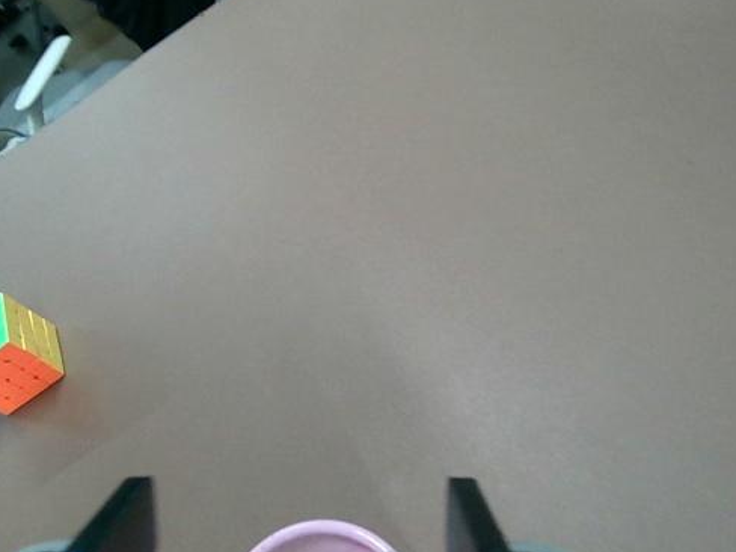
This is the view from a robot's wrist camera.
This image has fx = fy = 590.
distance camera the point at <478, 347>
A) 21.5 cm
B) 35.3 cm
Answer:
B) 35.3 cm
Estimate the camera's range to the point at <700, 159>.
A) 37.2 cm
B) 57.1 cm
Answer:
A) 37.2 cm
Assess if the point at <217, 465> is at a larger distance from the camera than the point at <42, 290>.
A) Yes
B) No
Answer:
B) No
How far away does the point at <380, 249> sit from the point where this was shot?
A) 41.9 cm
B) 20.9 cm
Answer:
A) 41.9 cm
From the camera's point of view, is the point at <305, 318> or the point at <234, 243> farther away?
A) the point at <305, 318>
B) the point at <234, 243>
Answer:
B) the point at <234, 243>
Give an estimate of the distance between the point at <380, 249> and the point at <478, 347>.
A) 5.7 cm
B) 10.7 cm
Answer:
B) 10.7 cm
